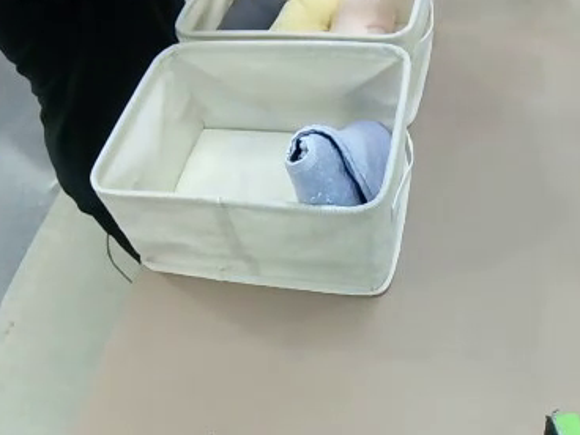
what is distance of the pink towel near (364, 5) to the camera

The pink towel near (364, 5) sits about 0.725 meters away.

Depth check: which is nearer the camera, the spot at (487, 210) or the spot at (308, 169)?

It looks like the spot at (308, 169) is nearer.

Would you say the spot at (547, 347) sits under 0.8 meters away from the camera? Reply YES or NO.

YES

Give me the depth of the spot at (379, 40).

0.574 meters.

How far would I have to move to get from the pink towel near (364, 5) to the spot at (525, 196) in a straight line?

0.330 meters

